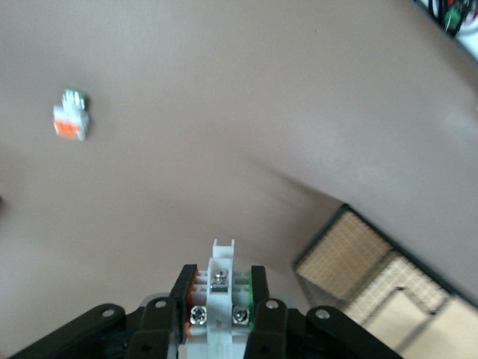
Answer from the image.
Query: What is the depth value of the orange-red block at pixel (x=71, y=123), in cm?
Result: Looks like 41.2 centimetres.
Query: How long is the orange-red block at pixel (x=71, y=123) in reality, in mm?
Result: I'd put the orange-red block at pixel (x=71, y=123) at 71 millimetres.
